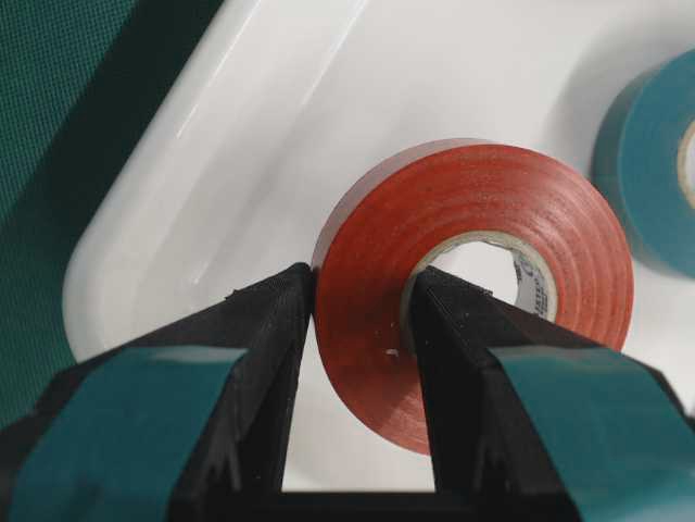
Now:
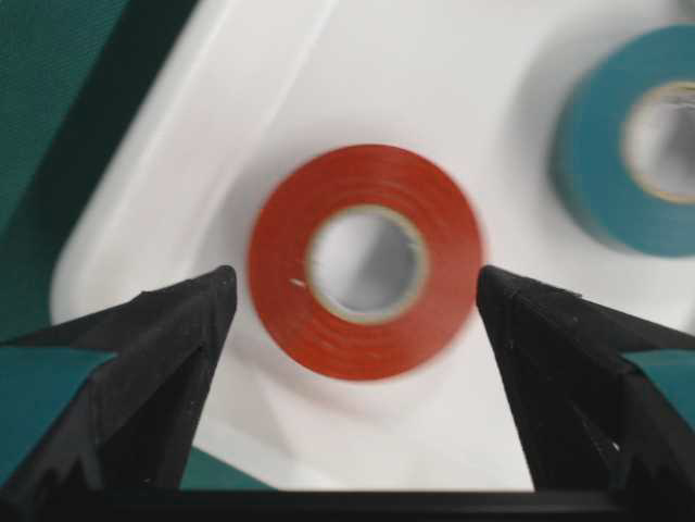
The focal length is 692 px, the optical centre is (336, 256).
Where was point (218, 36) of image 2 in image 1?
[257, 26]
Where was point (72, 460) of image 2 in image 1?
on the gripper
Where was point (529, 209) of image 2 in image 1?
hidden
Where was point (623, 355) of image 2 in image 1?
on the gripper
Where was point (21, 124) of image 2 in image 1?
[31, 109]
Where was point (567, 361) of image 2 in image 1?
on the gripper
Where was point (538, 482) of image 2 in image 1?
on the gripper
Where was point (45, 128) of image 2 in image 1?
[57, 115]
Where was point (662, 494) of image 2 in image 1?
on the gripper
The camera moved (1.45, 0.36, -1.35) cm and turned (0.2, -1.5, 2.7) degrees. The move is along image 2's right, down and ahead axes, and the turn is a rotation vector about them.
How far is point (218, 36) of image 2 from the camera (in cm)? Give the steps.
Same point in image 1: (257, 26)
Lens distortion: small
With the camera's turn undone = (257, 26) rotated by (-0.2, 1.5, -2.7) degrees = (265, 33)
Parallax in x = 265 - 218 = 47 px
Pixels from centre = 265 - 336 = -71 px
Depth = (focal length * move right - pixels from centre * move ahead) / parallax = (692 * 1.45 - (-71) * (-1.35)) / 47 = (1003.4 - 95.85) / 47 = 907.55 / 47 = 19.3 cm
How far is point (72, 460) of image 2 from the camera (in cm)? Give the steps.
Same point in image 1: it moves with the camera, so can't triangulate
Estimated depth: about 8.9 cm
